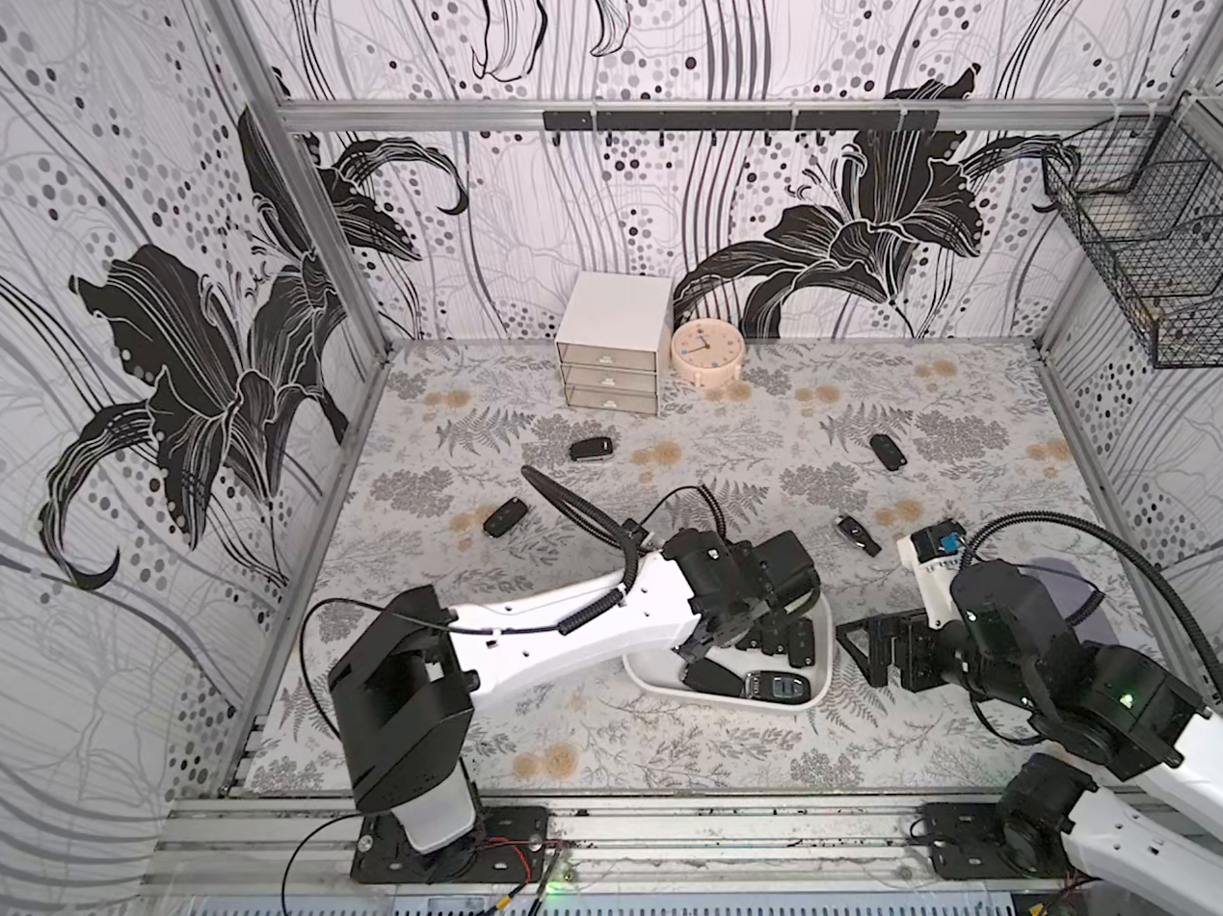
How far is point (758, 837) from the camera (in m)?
0.762
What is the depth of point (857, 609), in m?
0.927
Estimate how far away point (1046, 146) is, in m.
0.979
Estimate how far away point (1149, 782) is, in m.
0.496
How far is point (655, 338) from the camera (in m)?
1.041
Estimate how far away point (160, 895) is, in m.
0.732
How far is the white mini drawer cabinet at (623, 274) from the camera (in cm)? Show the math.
Actual size ≈ 15.3 cm
Edge pixels: (576, 271), (670, 278)
Apparent size = √((670 − 576)² + (278 − 271)²) = 94 px
Focal length ≈ 700 px
Distance from the camera = focal length × actual size ÷ apparent size = 700 × 15.3 ÷ 94 = 113.9 cm
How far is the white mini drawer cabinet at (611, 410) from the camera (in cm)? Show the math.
Actual size ≈ 15.9 cm
Edge pixels: (564, 403), (658, 418)
Apparent size = √((658 − 564)² + (418 − 403)²) = 95 px
Distance from the camera = focal length × actual size ÷ apparent size = 700 × 15.9 ÷ 95 = 117.2 cm
